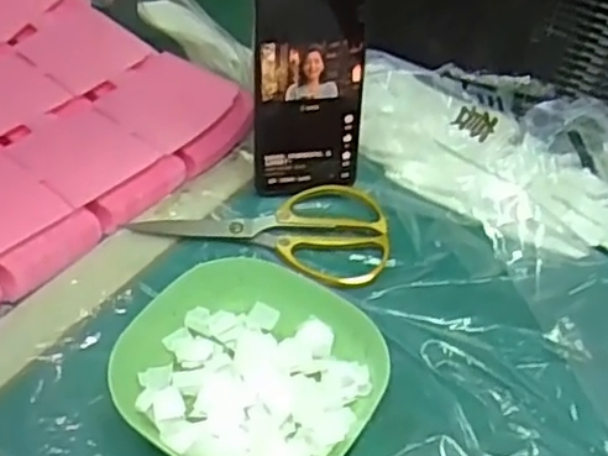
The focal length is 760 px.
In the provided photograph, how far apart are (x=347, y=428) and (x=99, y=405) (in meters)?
0.142

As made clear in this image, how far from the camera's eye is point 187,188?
57.2 cm

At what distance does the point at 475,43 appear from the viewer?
64.7cm

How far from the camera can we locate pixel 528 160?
1.892ft

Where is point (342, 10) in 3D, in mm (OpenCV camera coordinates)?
(26, -148, 529)

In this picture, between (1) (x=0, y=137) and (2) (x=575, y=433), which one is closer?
(2) (x=575, y=433)

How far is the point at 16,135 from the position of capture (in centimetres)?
56.7

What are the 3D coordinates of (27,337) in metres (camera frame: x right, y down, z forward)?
(-0.169, 0.067, 0.457)

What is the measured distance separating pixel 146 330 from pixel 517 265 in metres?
0.243

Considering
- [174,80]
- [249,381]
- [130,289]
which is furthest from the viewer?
[174,80]

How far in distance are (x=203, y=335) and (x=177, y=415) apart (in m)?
0.059

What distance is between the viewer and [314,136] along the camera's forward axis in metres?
0.562

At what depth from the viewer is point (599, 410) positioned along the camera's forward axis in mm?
465

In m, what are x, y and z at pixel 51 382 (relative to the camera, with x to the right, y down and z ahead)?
(-0.149, 0.091, 0.438)

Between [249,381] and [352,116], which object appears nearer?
[249,381]

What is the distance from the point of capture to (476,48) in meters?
0.649

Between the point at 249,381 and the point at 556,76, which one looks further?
the point at 556,76

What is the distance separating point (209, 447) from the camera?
0.407 m

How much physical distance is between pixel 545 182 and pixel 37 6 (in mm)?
457

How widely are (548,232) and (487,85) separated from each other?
0.148m

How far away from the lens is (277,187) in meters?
0.573

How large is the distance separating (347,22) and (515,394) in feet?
0.880

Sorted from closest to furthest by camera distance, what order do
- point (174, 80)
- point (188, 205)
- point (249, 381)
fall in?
point (249, 381), point (188, 205), point (174, 80)
